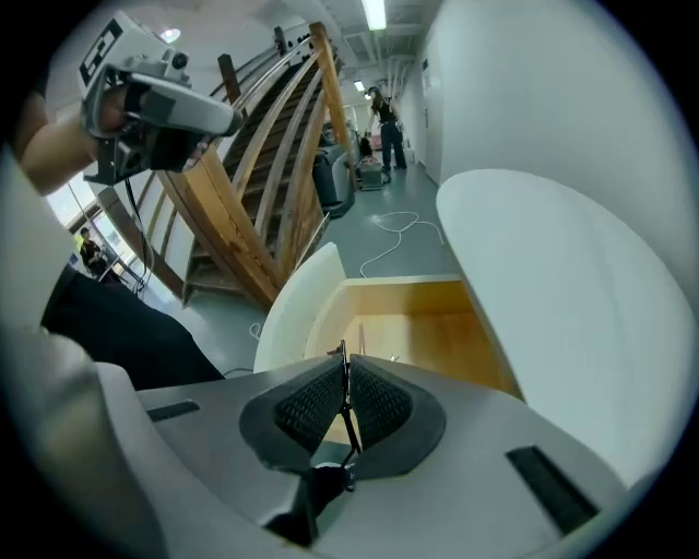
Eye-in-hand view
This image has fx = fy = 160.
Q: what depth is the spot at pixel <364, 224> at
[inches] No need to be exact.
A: It's about 64 inches away.
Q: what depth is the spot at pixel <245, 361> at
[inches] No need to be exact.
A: It's about 34 inches away.
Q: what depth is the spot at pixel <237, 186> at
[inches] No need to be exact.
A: It's about 21 inches away.
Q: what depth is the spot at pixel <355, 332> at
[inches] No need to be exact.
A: It's about 13 inches away.
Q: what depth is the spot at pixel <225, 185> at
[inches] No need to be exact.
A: It's about 17 inches away.
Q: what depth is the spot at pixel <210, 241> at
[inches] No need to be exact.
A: It's about 19 inches away.
